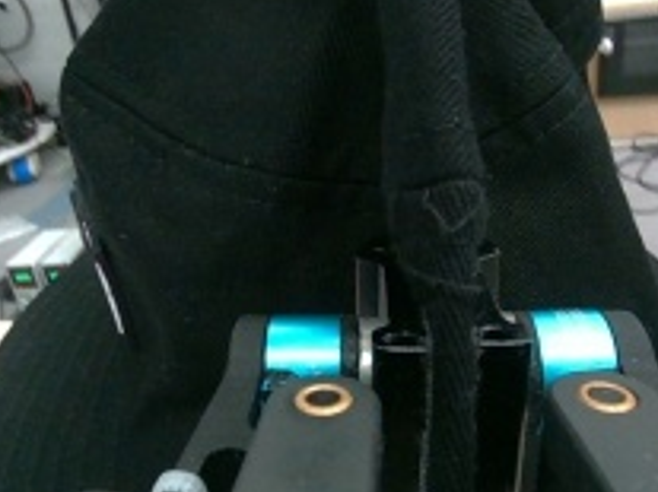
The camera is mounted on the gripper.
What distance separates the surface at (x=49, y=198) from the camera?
Close to 2628 millimetres.

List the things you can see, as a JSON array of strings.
["black hat", "robot gripper", "cables", "equipment with green displays"]

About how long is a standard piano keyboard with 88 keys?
A standard 88-key piano keyboard is about 1.2 metres long.

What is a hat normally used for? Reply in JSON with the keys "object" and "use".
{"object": "hat", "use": "worn on the head for shade, warmth or style"}

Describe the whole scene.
A robot gripper with dark fingers and shiny blue parts is up against a piece of black fabric headwear, which fills most of the view. A strip of the same dark cloth runs down between the fingers. Behind it is a cluttered room with cables and some equipment with green displays.

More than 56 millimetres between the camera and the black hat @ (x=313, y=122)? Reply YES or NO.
YES

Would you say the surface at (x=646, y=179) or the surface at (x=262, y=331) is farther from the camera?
The surface at (x=646, y=179) sits farther back.

